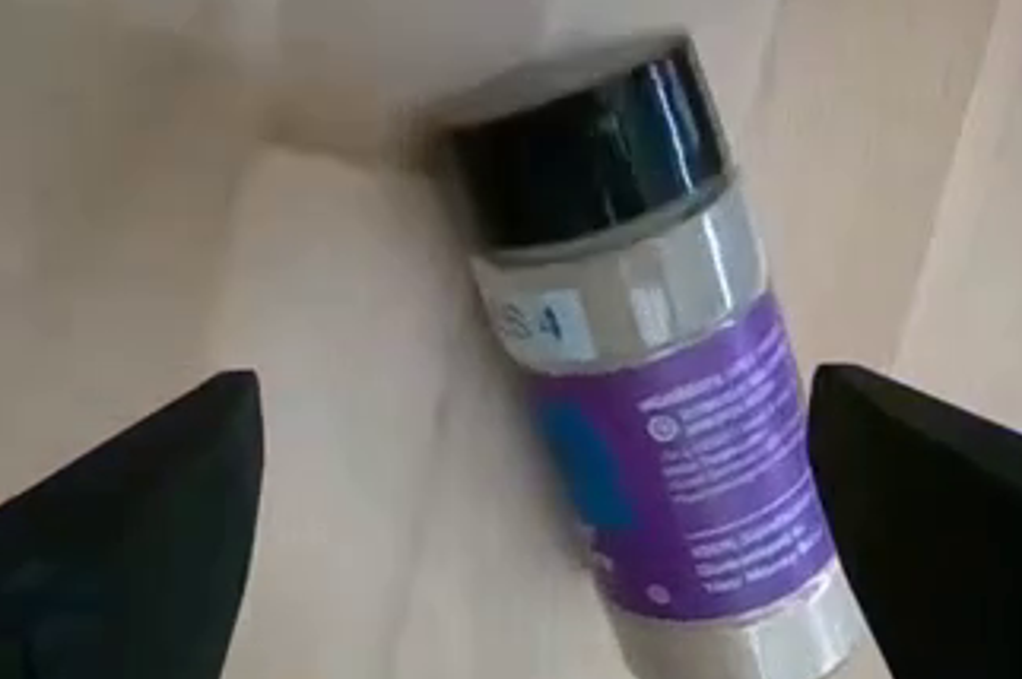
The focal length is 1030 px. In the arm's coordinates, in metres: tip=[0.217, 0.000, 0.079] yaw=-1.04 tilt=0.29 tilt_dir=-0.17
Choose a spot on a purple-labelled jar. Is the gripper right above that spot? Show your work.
Purple-labelled jar: at (614, 264)
Where the gripper would land: (394, 285)
Gap right in the image ~ 0.027 m
Gap up in the image ~ 0.010 m
Image right, in the arm's axes = (cos(yaw), sin(yaw)) = (cos(-1.04), sin(-1.04)) = (0.506, -0.862)
Image up, in the arm's axes = (-sin(yaw), cos(yaw)) = (0.862, 0.506)
Move = gap right * image right + gap up * image up = 0.027 * (0.506, -0.862) + 0.010 * (0.862, 0.506) = (0.022, -0.018) m
Goal = tip + move = (0.217, 0.000) + (0.022, -0.018) = (0.239, -0.018) m
Distance to move = sqrt(0.022**2 + (-0.018)**2) = 0.028 m
Lined up (within 0.02 m)? 0.028 >= 0.02, so no
